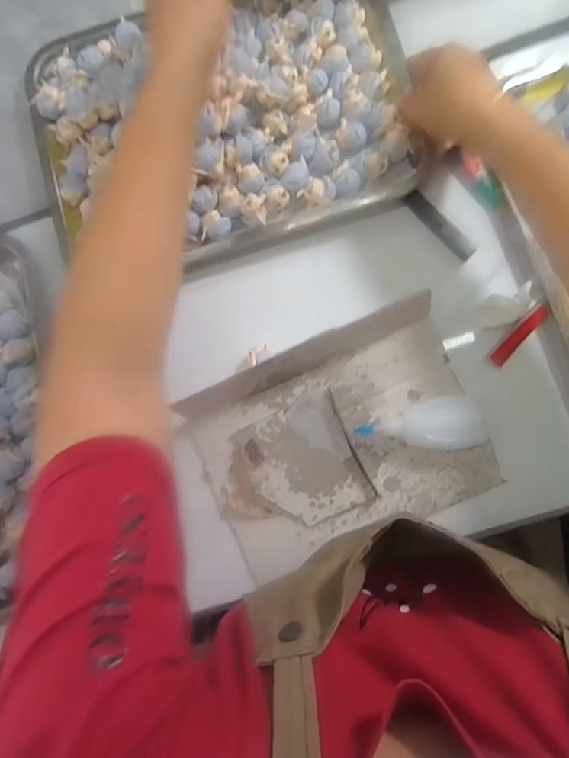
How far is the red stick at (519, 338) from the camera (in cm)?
41.2
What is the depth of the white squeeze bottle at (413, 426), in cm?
40.4
